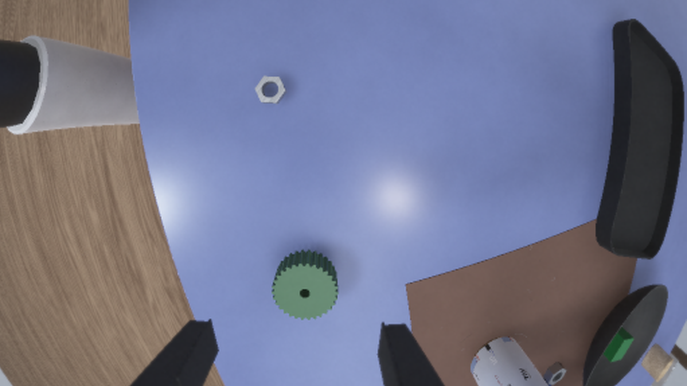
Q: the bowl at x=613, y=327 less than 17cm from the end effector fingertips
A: nope
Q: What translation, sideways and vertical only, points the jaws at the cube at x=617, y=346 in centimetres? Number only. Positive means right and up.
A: (37.9, -13.1)
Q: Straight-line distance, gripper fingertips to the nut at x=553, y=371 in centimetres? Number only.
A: 34.8
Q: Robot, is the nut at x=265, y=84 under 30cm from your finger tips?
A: yep
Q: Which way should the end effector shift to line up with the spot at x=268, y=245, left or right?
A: left
